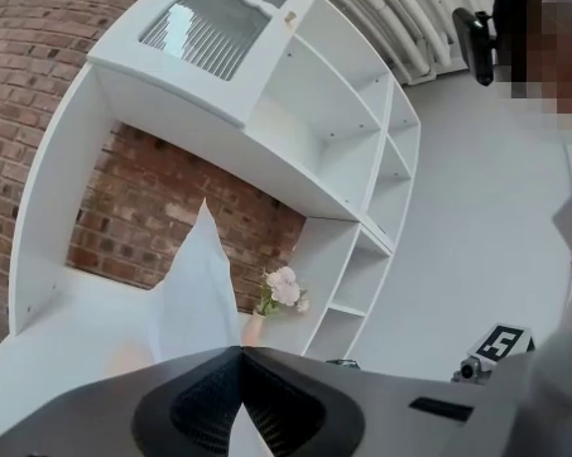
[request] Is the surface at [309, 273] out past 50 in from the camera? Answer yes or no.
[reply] no
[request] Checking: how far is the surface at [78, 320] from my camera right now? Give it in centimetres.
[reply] Approximately 24.1 cm.
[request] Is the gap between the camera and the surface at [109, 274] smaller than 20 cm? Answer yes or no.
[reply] no
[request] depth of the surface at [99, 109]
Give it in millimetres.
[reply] Maybe 247 mm.
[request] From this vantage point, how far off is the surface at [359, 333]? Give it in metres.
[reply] Its depth is about 0.671 m.
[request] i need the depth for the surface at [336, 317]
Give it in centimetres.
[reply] The depth is 75.4 cm.
